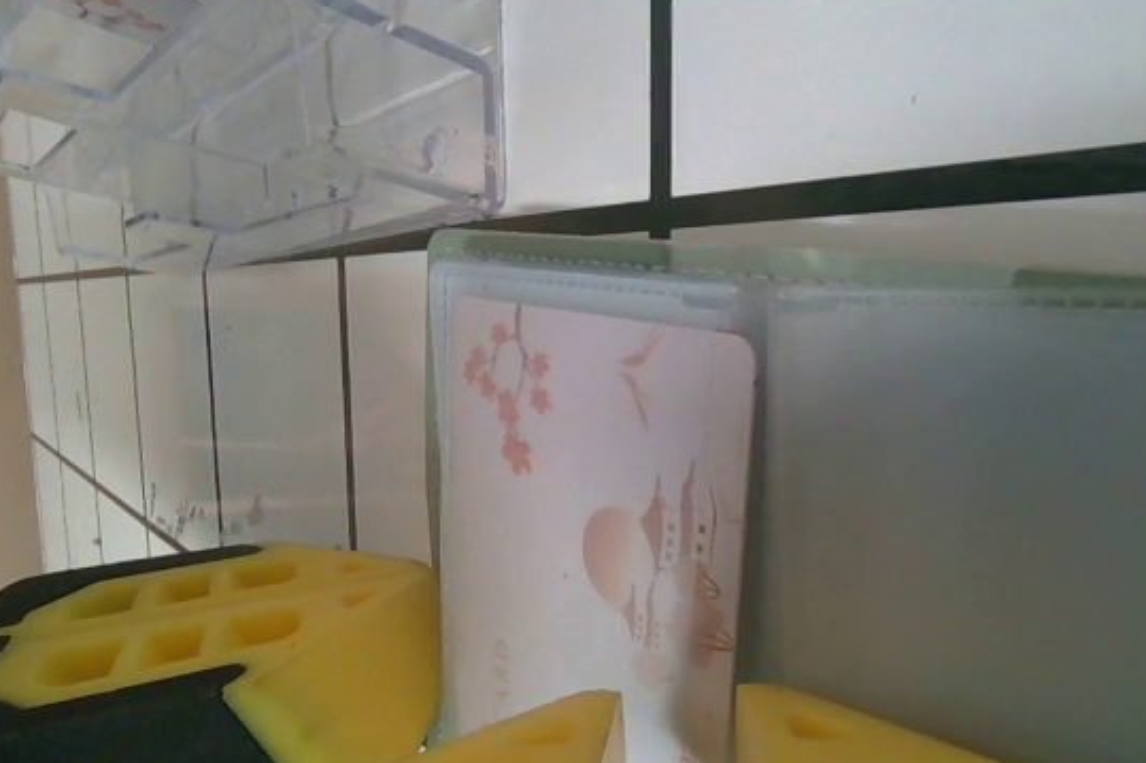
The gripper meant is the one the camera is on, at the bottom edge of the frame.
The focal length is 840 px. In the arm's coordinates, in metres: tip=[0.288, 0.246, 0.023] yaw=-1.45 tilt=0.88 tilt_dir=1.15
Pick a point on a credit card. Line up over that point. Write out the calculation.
Credit card: at (592, 481)
Spot straight below the gripper: (736, 710)
Gap right in the image: about -0.023 m
Gap up in the image: about 0.025 m
Image right, in the arm's axes = (cos(yaw), sin(yaw)) = (cos(-1.45), sin(-1.45)) = (0.121, -0.993)
Image up, in the arm's axes = (-sin(yaw), cos(yaw)) = (0.993, 0.121)
Move = gap right * image right + gap up * image up = -0.023 * (0.121, -0.993) + 0.025 * (0.993, 0.121) = (0.022, 0.026) m
New position = tip + move = (0.288, 0.246) + (0.022, 0.026) = (0.310, 0.272) m
Distance to move = sqrt(0.022^2 + 0.026^2) = 0.034 m
Lined up to begin with (within 0.02 m)? 0.034 >= 0.02, so no
